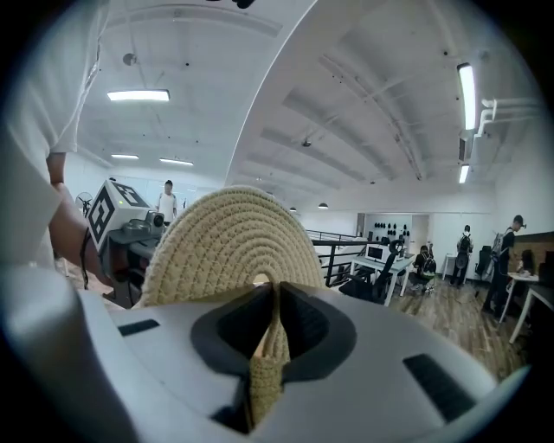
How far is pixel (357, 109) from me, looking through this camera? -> Looks like 1.859 m.
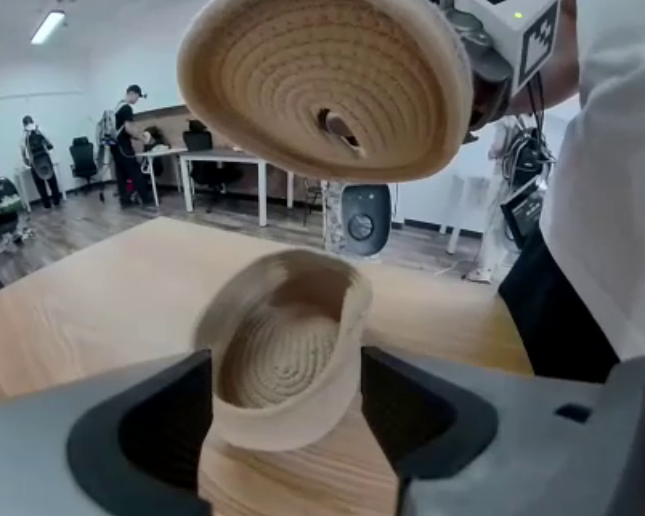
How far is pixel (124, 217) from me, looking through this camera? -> Looks like 2.415 m.
